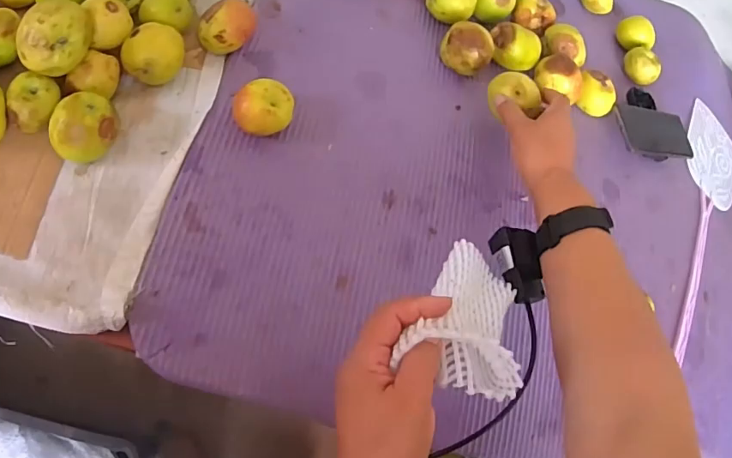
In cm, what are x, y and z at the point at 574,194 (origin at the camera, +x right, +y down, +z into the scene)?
(18.5, -3.3, 43.9)

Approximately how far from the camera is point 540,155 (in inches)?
18.24

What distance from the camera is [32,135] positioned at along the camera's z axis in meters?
0.42

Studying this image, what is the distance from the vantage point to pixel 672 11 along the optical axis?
848mm

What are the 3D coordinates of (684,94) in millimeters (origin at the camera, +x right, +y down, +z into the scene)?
(533, -229, 739)

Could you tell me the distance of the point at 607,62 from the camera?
0.73m

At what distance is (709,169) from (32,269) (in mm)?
916

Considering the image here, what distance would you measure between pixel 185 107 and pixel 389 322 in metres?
0.31

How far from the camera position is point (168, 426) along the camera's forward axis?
28.83 inches

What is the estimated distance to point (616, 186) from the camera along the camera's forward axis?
62.5cm

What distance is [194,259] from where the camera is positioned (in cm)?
42.6

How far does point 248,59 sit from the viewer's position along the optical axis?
52.5cm

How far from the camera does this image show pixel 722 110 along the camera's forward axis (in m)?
0.81

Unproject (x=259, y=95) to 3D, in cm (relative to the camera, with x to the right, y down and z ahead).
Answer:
(-9.4, -12.1, 46.0)
